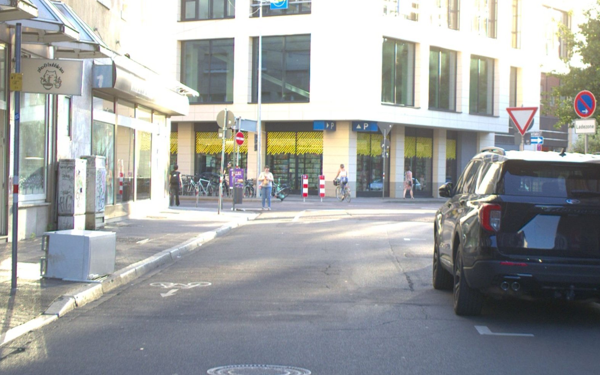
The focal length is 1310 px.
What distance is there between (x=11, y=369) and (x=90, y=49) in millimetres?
15932

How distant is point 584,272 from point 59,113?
14.8 m

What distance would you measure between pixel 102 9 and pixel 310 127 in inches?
1523

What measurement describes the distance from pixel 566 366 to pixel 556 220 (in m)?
2.28

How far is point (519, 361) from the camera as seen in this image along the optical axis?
1060 cm

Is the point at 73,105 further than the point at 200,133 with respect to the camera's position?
No

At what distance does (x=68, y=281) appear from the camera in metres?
15.8

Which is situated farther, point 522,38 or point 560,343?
point 522,38

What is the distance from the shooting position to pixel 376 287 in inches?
651

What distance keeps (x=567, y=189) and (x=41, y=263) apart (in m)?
8.10

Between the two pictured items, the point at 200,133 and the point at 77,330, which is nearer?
the point at 77,330

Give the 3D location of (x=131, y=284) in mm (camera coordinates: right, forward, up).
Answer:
(-2172, 16900, -1241)

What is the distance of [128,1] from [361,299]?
18.5 metres

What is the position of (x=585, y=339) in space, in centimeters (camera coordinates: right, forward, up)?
(264, 1216, -139)

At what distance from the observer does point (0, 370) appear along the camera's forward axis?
10.0 metres

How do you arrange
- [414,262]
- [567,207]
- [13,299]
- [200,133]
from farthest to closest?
[200,133] → [414,262] → [13,299] → [567,207]

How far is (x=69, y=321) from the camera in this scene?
13.0 m

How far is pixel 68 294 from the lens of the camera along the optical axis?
1443 centimetres

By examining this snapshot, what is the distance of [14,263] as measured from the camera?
17445 millimetres

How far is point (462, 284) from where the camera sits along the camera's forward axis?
1651 centimetres

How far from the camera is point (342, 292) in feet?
52.1

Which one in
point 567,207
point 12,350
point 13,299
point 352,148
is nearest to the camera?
point 12,350

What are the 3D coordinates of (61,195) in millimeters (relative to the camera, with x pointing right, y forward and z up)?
(-4667, 25640, -160)
